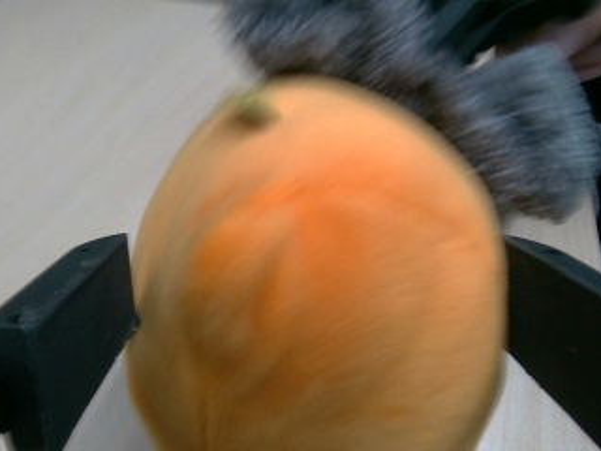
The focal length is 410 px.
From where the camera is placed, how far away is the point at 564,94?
0.119 meters

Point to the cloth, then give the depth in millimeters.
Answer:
(476,113), 118 millimeters

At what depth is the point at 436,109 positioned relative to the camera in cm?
12.1

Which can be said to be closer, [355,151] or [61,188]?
[355,151]

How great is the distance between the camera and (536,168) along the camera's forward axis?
0.119m

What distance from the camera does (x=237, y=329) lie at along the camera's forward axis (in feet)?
0.226

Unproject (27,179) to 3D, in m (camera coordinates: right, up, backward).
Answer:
(-0.166, 0.028, -0.235)

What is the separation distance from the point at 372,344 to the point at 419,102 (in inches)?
3.18

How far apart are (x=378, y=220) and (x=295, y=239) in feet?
0.052

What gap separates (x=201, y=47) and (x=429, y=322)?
35.6 centimetres

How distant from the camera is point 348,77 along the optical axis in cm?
11.7

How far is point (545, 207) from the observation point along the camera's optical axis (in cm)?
12.4

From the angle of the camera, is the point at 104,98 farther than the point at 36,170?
Yes

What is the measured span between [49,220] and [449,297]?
21.6 centimetres

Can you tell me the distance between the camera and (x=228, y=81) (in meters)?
0.323

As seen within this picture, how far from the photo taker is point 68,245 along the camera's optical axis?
0.670 ft

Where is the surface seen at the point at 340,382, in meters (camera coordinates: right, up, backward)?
(0.006, -0.025, -0.067)

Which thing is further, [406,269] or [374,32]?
[374,32]
